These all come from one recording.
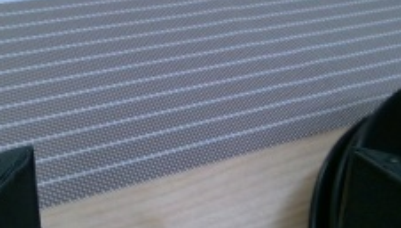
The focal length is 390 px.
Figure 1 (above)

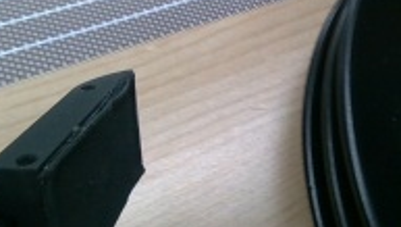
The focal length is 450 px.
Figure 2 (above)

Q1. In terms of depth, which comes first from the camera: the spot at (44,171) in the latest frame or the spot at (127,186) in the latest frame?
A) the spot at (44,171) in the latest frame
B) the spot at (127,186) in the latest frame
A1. A) the spot at (44,171) in the latest frame

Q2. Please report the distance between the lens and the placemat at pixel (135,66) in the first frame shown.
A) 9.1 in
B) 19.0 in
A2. A) 9.1 in

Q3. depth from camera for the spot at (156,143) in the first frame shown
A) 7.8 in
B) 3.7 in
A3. A) 7.8 in

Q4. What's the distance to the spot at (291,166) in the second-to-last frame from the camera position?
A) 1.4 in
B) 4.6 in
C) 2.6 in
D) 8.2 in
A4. D) 8.2 in

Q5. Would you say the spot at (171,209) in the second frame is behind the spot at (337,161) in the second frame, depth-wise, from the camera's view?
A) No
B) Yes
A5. B) Yes

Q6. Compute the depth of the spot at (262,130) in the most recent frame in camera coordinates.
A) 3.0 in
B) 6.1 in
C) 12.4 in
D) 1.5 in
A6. B) 6.1 in

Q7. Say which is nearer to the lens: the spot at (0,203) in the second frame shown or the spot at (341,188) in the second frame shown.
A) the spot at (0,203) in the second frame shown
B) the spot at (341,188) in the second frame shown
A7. A) the spot at (0,203) in the second frame shown

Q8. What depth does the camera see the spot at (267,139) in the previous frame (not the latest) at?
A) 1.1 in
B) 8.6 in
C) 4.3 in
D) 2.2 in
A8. B) 8.6 in

